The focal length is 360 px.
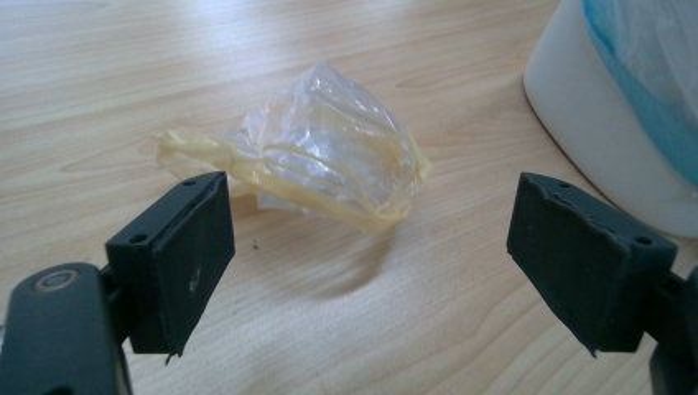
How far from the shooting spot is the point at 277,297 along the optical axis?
170 millimetres

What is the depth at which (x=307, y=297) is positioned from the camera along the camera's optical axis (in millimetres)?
172

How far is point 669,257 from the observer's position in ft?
0.208

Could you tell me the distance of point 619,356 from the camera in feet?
0.568

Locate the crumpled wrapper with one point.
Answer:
(321, 155)

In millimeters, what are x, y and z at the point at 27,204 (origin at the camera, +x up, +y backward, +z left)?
(-4, -181, 165)

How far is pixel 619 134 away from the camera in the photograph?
0.671 ft

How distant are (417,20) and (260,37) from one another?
0.469 feet

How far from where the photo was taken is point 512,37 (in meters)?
0.328

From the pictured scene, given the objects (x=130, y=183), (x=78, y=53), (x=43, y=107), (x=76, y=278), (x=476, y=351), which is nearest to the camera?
(x=76, y=278)

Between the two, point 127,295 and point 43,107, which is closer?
point 127,295

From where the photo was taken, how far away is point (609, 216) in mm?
74

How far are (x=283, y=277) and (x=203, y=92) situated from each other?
0.144 m

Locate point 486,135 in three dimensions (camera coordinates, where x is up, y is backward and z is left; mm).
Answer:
(43, -249, -96)

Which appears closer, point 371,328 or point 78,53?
point 371,328

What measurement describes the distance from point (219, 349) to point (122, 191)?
10.3 cm

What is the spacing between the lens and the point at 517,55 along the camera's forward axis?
31.2 cm

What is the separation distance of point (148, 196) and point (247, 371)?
4.20 inches
